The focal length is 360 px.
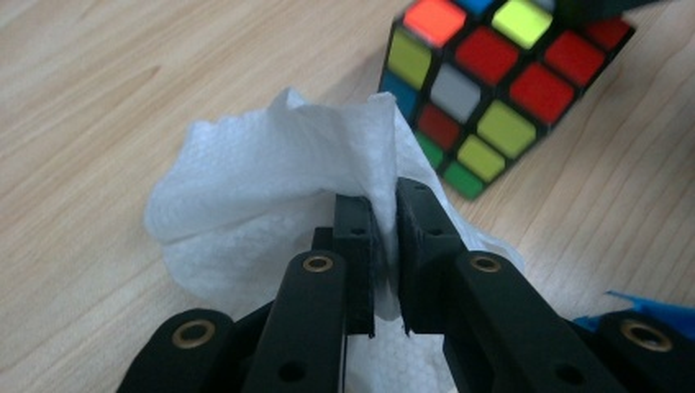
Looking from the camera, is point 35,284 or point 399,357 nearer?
point 399,357

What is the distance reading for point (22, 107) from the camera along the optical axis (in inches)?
5.81

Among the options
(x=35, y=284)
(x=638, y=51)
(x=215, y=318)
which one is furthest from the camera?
(x=638, y=51)

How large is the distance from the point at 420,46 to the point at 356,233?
0.067 meters

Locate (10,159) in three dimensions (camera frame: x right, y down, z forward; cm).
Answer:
(-13.3, -1.5, 14.0)

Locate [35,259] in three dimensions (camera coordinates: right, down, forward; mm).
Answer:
(-113, 23, 128)

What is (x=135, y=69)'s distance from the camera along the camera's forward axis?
158 mm

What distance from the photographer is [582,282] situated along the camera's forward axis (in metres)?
0.139

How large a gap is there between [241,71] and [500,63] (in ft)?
0.364

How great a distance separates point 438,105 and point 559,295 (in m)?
0.087

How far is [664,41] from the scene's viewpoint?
0.185 metres

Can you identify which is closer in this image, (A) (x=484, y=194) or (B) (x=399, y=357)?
(B) (x=399, y=357)

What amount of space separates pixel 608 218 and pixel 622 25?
0.079m

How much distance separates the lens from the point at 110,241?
5.18 inches

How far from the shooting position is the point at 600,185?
0.504 feet

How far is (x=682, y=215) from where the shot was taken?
0.498 feet

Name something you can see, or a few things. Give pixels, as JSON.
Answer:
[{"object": "white wipe", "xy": [263, 189]}]

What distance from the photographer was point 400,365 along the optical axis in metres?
0.096
